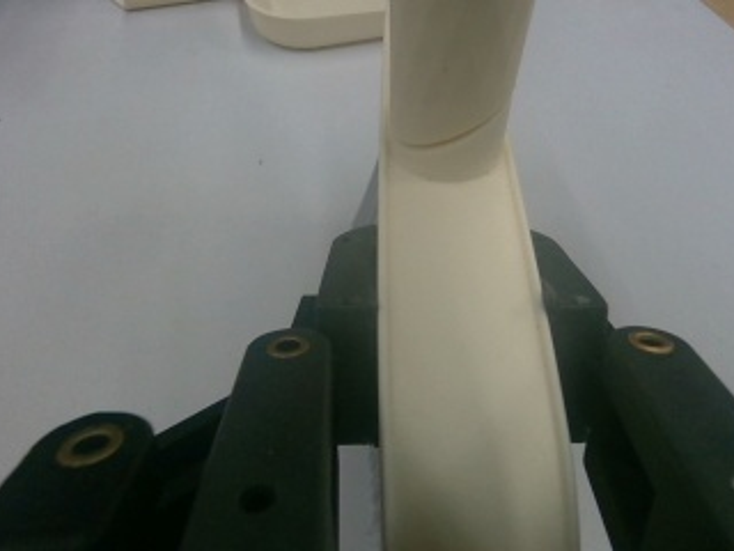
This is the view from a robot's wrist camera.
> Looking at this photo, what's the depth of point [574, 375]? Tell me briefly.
In camera coordinates, point [574, 375] has a depth of 7.8 cm.
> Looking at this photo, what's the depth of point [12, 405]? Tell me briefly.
In camera coordinates, point [12, 405] has a depth of 16.4 cm.
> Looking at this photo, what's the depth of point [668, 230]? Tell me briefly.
In camera coordinates, point [668, 230] has a depth of 19.5 cm.
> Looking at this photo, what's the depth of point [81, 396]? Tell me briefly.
In camera coordinates, point [81, 396] has a depth of 16.5 cm.
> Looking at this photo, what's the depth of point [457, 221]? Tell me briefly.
In camera coordinates, point [457, 221] has a depth of 8.7 cm.
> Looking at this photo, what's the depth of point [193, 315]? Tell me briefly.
In camera coordinates, point [193, 315] has a depth of 18.1 cm.
